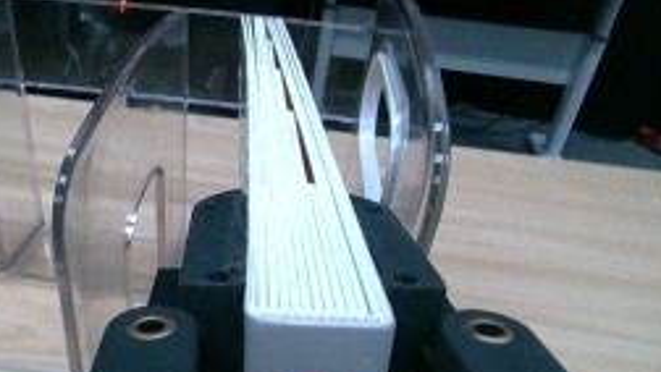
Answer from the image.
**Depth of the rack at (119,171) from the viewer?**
16.1 centimetres from the camera.

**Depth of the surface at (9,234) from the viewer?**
25.2 centimetres from the camera.

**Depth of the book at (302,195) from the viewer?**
9.3 centimetres from the camera.

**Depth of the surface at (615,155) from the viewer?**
201.8 centimetres from the camera.

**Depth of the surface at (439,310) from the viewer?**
7.9 centimetres from the camera.

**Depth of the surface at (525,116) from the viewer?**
201.6 centimetres from the camera.

